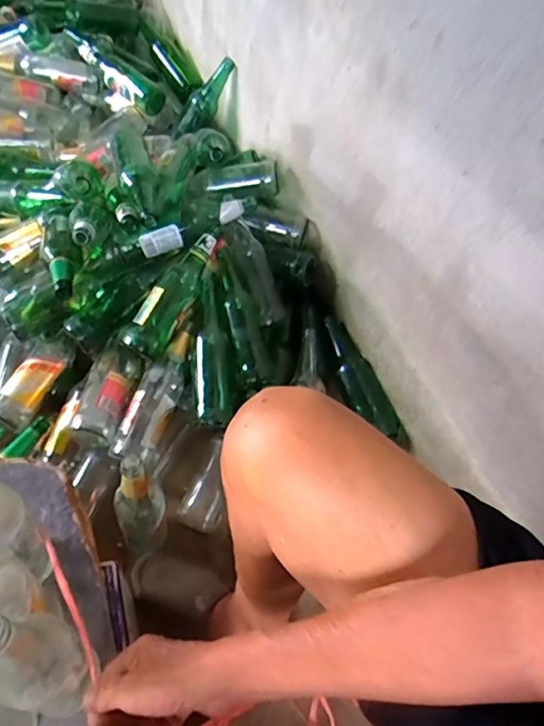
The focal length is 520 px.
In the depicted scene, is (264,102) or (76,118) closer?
(264,102)

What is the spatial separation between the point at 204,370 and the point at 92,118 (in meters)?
0.882

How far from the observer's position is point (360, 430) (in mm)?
425

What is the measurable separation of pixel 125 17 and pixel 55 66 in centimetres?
25.2

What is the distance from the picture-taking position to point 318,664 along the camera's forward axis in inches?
14.70

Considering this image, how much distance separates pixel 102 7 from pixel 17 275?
84.3 cm

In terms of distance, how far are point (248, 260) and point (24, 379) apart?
46.1 centimetres

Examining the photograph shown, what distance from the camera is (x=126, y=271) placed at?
3.225 ft

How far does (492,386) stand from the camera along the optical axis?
2.308 ft

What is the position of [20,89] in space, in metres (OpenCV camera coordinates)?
(-0.602, -0.653, 1.232)

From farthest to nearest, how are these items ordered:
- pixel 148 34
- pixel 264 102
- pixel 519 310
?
pixel 148 34
pixel 264 102
pixel 519 310

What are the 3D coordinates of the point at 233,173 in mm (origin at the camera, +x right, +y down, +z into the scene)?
(-82, -401, 1096)

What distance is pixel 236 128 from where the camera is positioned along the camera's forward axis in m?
1.330

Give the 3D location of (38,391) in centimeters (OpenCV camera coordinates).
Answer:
(-39.6, 4.9, 87.0)

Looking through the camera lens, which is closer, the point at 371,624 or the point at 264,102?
the point at 371,624

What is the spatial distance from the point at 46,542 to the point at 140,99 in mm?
1086

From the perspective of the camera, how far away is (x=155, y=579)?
78.5cm

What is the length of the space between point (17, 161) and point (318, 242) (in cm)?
71.6

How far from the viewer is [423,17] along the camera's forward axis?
62.8 cm

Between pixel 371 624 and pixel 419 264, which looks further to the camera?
pixel 419 264

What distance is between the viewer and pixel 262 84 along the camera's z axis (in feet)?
3.552

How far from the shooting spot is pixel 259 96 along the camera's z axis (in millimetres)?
1110

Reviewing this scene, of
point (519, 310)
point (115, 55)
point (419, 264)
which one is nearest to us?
point (519, 310)
